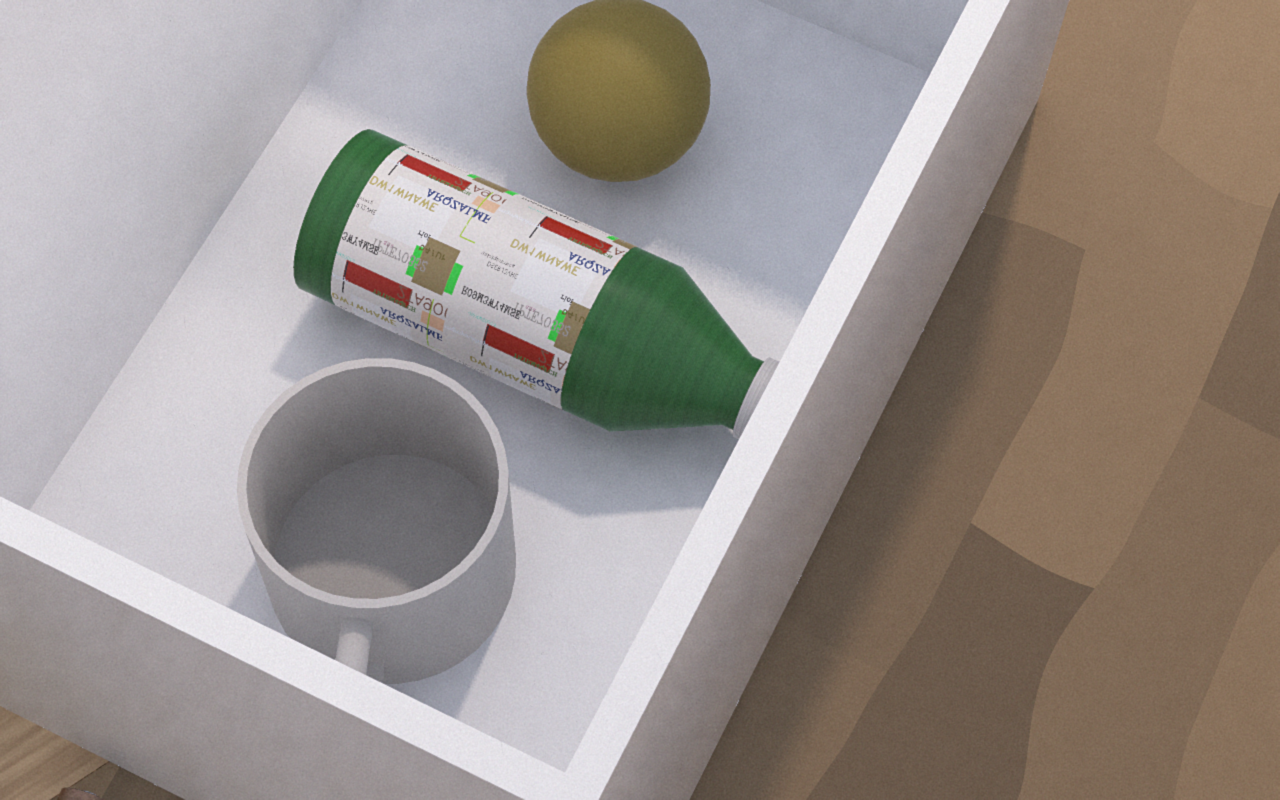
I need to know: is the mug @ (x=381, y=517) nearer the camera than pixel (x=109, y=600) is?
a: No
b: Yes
a
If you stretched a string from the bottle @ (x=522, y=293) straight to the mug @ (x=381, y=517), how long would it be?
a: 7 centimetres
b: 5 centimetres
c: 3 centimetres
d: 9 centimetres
d
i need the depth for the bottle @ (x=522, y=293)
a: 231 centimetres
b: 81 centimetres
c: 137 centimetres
b
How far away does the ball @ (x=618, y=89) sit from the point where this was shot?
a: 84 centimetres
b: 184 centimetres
a
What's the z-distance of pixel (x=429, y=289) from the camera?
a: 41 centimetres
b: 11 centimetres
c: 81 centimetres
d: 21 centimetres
c
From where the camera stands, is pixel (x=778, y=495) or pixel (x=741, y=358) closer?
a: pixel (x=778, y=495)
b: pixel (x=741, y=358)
a
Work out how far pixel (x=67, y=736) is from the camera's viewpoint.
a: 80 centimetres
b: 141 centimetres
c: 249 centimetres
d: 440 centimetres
a
